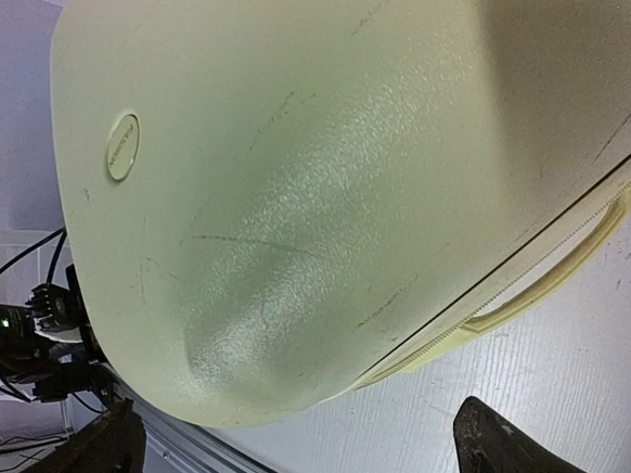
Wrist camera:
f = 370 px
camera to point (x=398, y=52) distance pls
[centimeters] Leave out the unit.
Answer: 6.9
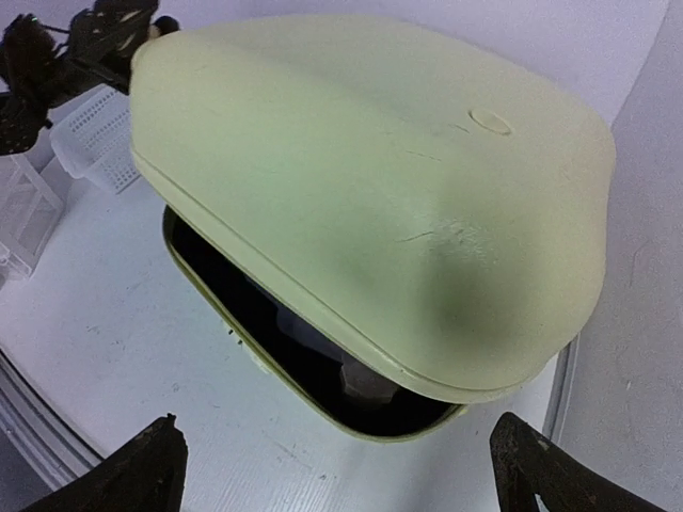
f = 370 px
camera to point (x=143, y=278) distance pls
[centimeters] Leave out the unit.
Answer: 50.0
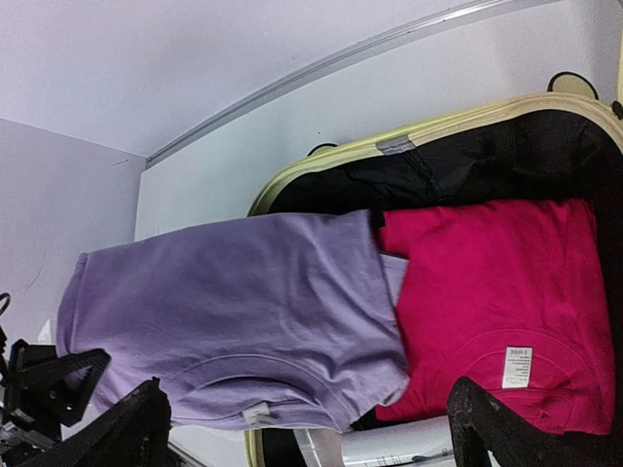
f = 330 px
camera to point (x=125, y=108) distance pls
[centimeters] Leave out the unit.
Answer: 63.1
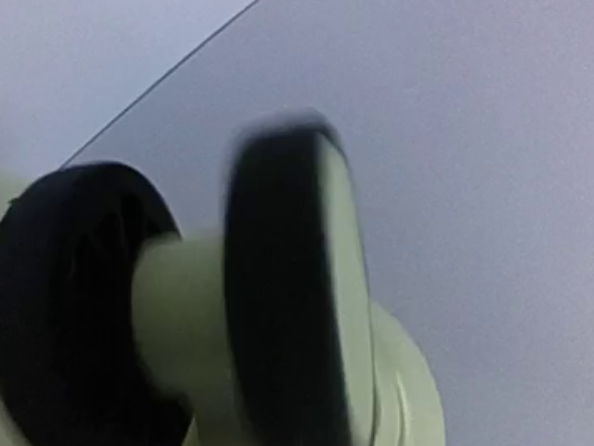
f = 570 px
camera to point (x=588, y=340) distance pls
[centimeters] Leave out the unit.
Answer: 62.2
